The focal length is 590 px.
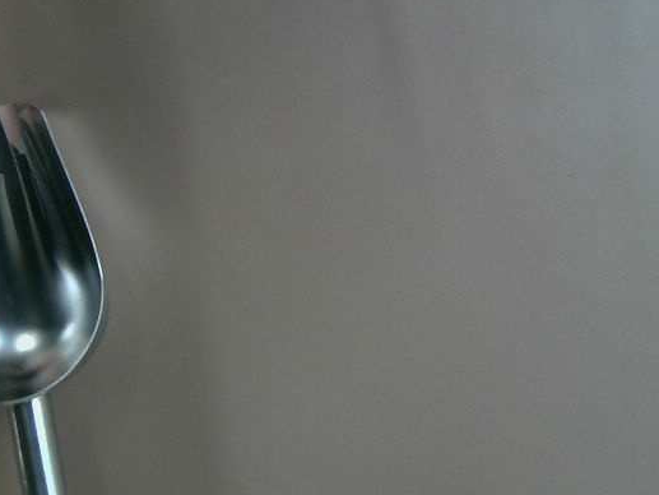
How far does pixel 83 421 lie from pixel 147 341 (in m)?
0.06

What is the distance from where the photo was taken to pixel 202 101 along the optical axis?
308 mm

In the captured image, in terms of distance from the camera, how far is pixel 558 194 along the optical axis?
318 mm

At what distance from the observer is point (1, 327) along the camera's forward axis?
0.29m

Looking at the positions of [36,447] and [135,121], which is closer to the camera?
[36,447]

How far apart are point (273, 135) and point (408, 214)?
0.08 m

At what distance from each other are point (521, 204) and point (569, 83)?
6.9cm

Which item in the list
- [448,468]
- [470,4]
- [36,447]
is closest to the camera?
[36,447]

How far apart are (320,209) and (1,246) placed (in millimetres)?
158

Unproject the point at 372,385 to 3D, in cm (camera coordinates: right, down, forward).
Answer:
(2.4, 7.5, 32.4)

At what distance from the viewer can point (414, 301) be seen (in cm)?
32.0

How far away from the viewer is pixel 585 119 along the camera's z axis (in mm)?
314

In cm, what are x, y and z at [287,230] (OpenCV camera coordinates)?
(-2.2, -0.9, 31.5)

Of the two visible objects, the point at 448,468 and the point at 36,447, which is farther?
the point at 448,468

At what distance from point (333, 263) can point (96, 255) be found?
119 millimetres

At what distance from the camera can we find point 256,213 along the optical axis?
1.029 feet

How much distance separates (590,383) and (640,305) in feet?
0.17

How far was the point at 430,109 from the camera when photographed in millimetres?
312

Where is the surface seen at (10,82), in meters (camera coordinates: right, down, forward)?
(-0.165, -0.086, 0.304)

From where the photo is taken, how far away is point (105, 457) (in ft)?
1.06

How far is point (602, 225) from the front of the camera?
320mm

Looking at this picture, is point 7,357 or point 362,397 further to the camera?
point 362,397

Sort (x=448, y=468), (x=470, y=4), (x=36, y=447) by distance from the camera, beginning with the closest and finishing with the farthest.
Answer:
(x=36, y=447)
(x=470, y=4)
(x=448, y=468)
